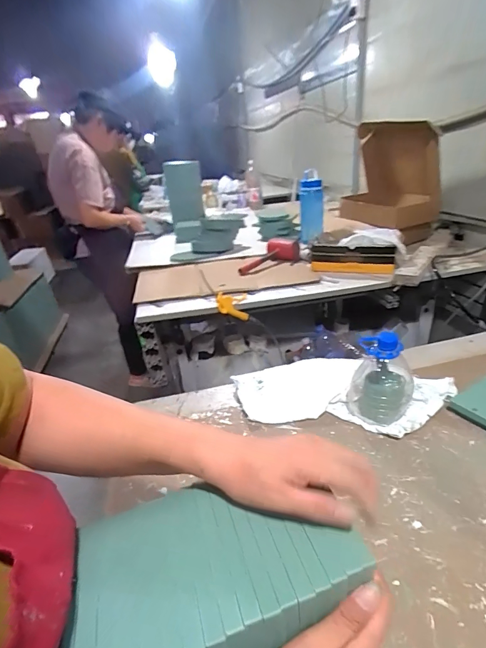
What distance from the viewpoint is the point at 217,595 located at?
21.4cm

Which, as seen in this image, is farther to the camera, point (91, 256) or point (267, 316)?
point (91, 256)

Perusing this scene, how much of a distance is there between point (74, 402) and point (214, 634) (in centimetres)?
22.8

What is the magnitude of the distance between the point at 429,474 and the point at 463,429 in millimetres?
127

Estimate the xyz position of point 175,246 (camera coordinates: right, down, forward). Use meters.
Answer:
(-0.339, -0.371, 2.155)

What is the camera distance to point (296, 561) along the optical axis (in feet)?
0.755

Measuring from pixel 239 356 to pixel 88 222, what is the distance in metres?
1.059

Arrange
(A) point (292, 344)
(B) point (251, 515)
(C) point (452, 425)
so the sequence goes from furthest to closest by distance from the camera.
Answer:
(A) point (292, 344) → (C) point (452, 425) → (B) point (251, 515)

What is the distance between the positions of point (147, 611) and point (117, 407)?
0.173 metres

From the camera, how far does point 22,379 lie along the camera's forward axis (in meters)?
0.326

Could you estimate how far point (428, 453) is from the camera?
1.648 ft

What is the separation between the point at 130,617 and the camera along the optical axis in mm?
205

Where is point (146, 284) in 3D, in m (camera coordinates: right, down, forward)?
(-0.380, -0.131, 1.640)

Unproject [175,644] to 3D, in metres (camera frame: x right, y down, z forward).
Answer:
(-0.040, 0.187, 0.190)

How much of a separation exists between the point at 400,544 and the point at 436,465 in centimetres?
15.2

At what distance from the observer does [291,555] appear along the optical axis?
0.772 ft

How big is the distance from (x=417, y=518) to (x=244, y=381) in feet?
1.232

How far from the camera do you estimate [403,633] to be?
0.287 metres

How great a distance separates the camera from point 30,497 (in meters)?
0.230

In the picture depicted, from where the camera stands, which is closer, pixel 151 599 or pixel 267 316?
pixel 151 599

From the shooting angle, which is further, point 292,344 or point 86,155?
point 86,155

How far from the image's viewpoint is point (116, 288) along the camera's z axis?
7.103 ft

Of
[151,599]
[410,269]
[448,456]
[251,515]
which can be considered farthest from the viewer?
[410,269]
